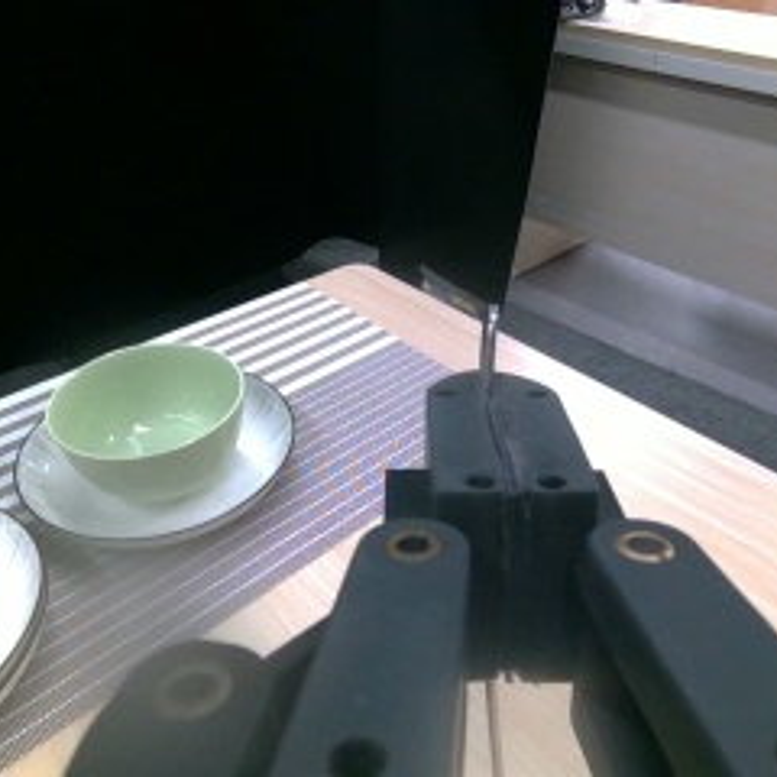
sensor-to-white saucer at (111, 522) distance: 44.8 cm
straight-line distance the bowl at (144, 409) to the white saucer at (111, 522): 8.8 cm
